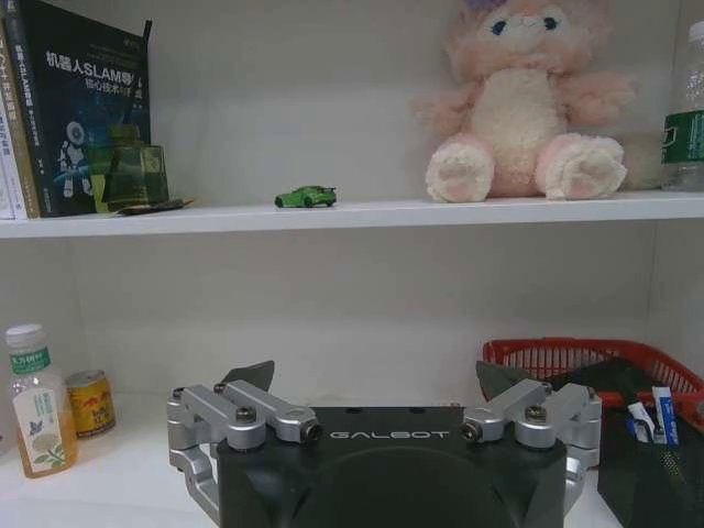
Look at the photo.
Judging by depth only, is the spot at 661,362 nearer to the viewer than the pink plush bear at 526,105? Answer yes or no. no
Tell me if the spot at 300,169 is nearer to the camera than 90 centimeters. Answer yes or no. yes
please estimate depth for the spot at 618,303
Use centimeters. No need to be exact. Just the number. 66
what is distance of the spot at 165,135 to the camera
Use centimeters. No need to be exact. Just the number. 70
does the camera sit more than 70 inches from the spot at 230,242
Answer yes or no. no
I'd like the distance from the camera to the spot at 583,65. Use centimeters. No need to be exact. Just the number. 51
